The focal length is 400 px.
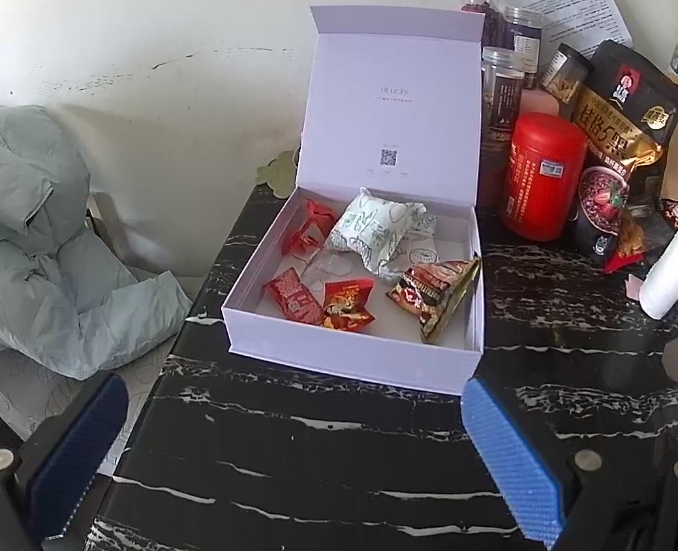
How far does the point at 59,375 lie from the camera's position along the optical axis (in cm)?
60.6

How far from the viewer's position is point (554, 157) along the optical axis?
41.9 centimetres

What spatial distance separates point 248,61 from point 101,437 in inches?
26.23

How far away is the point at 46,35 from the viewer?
21.82 inches

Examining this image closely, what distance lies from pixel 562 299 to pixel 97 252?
0.892 m

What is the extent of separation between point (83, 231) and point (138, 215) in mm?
142

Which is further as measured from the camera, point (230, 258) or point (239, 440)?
point (230, 258)

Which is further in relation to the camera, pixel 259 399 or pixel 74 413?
pixel 259 399

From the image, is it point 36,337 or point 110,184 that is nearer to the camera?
point 36,337

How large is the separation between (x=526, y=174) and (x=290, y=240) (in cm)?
30.7

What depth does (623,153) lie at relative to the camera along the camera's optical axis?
1.304 feet

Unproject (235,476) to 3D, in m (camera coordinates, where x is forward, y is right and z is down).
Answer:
(0.280, -0.077, 0.159)

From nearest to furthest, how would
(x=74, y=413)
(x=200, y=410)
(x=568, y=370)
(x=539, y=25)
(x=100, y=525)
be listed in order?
1. (x=74, y=413)
2. (x=100, y=525)
3. (x=200, y=410)
4. (x=568, y=370)
5. (x=539, y=25)

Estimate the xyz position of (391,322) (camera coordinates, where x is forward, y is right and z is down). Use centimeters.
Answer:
(40.0, 5.3, 4.7)

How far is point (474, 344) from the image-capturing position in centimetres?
33.8

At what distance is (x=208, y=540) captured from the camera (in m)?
0.236

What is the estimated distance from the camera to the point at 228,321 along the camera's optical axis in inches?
13.57

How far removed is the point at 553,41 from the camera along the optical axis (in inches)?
18.99

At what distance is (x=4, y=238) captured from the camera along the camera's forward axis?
0.550 metres

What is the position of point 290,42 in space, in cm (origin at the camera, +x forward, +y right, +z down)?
(57.7, -7.2, -38.2)

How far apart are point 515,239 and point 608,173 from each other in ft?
0.538

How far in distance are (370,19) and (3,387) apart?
2.798 ft

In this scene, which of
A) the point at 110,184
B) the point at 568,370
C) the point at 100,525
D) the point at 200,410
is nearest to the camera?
the point at 100,525
